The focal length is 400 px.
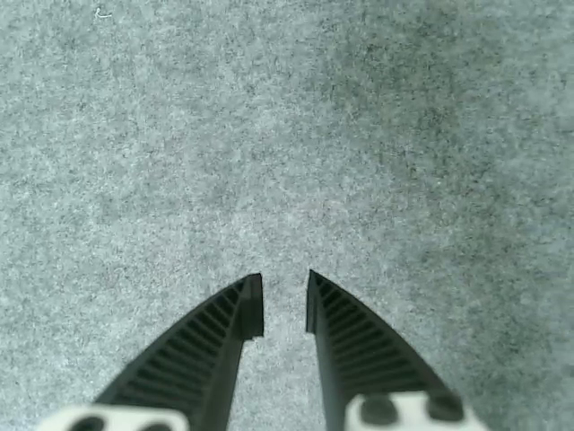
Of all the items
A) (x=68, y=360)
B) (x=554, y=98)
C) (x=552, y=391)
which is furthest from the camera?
(x=68, y=360)

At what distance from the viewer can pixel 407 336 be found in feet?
0.822

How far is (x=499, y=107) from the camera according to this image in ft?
0.743

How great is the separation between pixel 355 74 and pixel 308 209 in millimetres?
81

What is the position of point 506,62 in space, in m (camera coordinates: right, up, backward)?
(0.121, 0.084, -0.223)

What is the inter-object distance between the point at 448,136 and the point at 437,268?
0.078 meters

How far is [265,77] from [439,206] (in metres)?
0.126

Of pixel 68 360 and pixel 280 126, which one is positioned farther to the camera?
pixel 68 360

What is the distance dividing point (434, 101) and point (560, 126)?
0.231 ft

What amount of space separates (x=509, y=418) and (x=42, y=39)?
0.367m

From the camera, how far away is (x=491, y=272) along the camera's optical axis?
0.789 feet

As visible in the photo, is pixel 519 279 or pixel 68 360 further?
pixel 68 360

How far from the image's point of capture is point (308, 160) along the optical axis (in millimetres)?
239

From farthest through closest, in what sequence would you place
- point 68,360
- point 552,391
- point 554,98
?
point 68,360
point 552,391
point 554,98

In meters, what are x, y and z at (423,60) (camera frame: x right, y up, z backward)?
(0.077, 0.086, -0.226)

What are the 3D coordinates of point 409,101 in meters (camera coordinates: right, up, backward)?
(0.070, 0.065, -0.230)

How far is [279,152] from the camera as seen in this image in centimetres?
24.0

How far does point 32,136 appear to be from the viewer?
25.1 cm

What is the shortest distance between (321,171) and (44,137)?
17.2 cm

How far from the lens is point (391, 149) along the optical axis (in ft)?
0.769

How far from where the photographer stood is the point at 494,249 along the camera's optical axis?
0.238 meters

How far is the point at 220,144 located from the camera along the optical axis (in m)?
0.241

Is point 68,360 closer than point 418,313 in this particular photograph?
No
